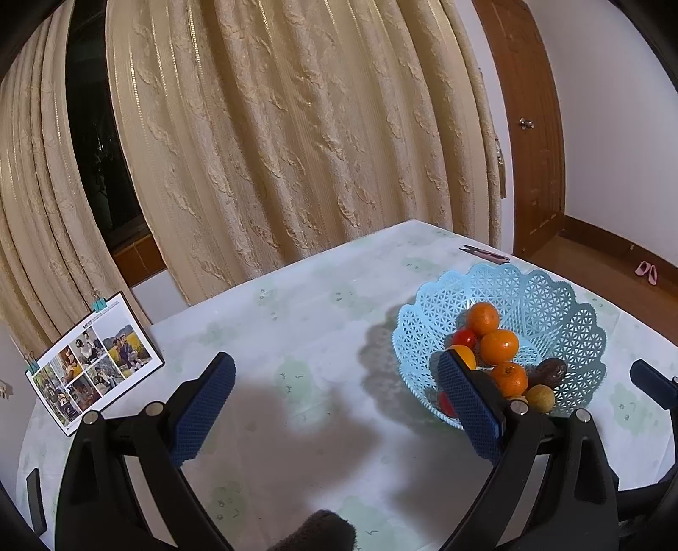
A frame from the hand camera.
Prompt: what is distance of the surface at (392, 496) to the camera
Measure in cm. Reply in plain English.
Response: About 14.6 cm.

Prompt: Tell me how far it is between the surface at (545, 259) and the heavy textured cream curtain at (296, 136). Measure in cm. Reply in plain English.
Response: Around 184.1 cm, point to point.

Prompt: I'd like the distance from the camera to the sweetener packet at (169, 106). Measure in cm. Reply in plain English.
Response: I'd need a view that shows the sweetener packet, and this one doesn't.

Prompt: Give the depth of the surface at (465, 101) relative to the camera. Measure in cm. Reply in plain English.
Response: It's roughly 66.6 cm from the lens.

